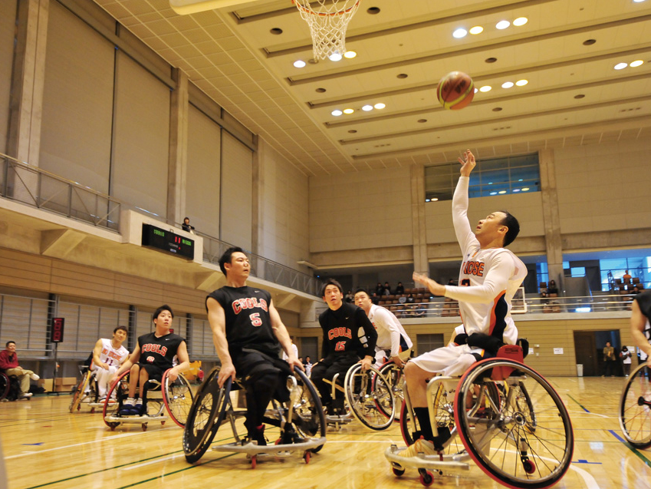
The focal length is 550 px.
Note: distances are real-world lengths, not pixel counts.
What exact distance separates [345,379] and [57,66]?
34.4 ft

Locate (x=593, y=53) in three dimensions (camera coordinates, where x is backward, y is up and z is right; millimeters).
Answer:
(-15403, 5309, 7459)

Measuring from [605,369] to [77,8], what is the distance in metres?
19.7

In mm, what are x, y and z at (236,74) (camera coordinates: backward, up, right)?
(-16016, 4983, -2607)

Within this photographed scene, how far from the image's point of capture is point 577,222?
70.5ft

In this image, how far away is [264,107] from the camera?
1818cm

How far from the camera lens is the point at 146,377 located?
546 cm

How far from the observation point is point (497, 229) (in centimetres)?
320

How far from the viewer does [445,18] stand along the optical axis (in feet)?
44.8

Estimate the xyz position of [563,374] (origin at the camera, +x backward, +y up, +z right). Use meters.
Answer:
(-19.30, -4.52, 8.31)

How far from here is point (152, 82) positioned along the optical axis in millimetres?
15045

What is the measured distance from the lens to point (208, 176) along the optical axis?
57.6 ft

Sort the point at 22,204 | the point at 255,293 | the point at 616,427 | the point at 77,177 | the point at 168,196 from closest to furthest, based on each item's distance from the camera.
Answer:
the point at 255,293 → the point at 616,427 → the point at 22,204 → the point at 77,177 → the point at 168,196

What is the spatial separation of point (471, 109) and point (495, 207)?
5341mm

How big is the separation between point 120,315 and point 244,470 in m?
11.4

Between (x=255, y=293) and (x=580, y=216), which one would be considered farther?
(x=580, y=216)

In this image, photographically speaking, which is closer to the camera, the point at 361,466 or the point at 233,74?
the point at 361,466

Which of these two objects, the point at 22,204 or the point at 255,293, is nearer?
the point at 255,293

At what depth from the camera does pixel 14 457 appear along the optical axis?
369cm

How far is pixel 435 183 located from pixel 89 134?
48.6 ft

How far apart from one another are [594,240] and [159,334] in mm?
19696

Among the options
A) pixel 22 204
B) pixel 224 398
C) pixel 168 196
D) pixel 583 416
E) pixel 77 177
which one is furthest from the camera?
pixel 168 196

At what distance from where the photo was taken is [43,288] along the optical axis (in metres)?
11.4
